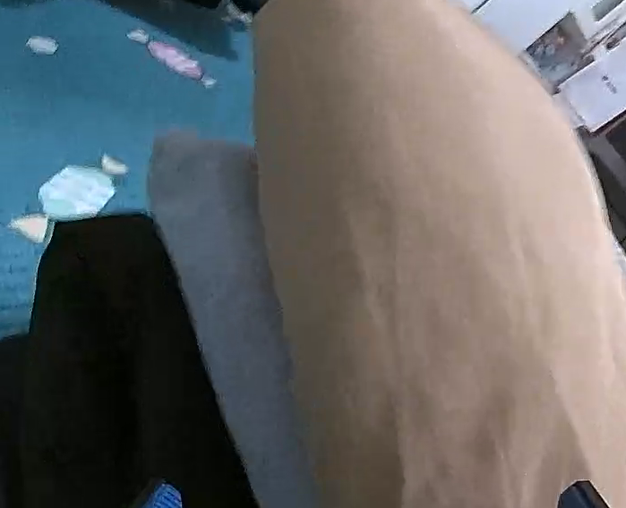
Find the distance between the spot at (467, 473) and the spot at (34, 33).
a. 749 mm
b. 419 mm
a
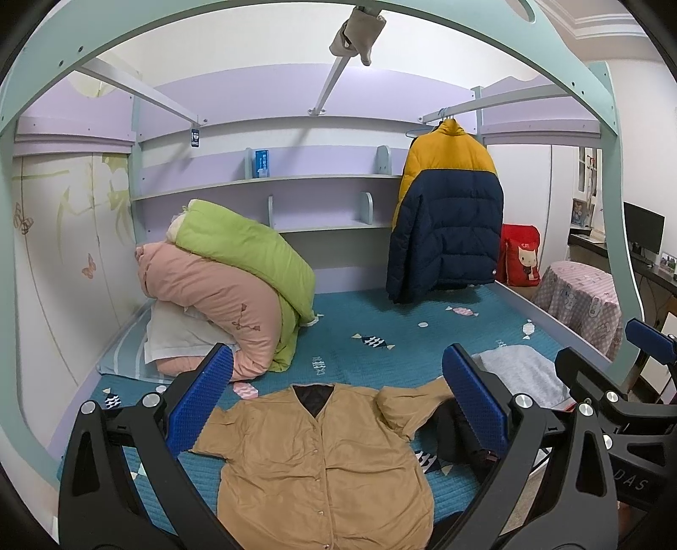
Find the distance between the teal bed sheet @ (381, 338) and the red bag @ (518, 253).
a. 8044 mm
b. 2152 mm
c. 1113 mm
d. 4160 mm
c
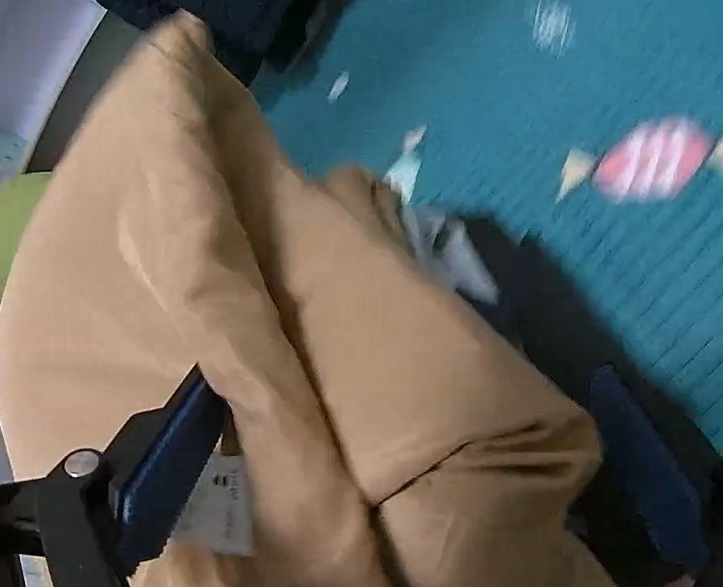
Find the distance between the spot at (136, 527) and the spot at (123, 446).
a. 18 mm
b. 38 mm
a
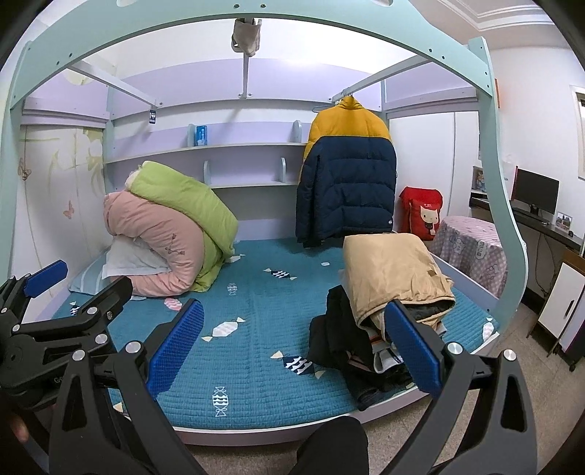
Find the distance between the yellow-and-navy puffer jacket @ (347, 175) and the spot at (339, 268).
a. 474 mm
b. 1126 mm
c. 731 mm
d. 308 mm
a
